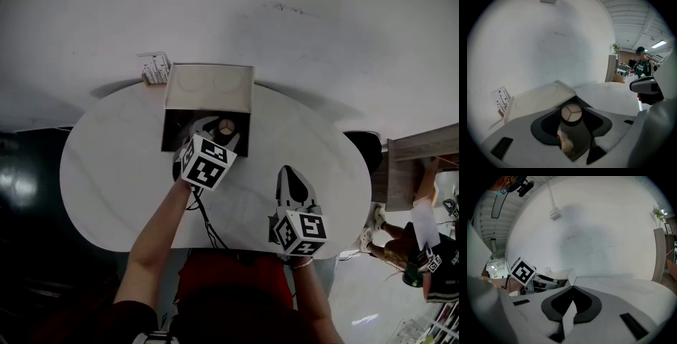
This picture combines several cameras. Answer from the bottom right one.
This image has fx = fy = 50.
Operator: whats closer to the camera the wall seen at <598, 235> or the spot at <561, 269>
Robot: The wall seen at <598, 235>, it seems.
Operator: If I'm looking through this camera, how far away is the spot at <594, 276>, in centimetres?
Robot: Depth: 35 centimetres.
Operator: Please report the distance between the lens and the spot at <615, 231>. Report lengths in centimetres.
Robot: Roughly 25 centimetres.
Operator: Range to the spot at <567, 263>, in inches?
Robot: The camera is 16 inches from the spot at <567, 263>.
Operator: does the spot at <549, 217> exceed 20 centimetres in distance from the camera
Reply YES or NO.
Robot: YES
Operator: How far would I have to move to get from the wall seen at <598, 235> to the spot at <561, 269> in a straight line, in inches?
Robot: Roughly 15 inches in a straight line.
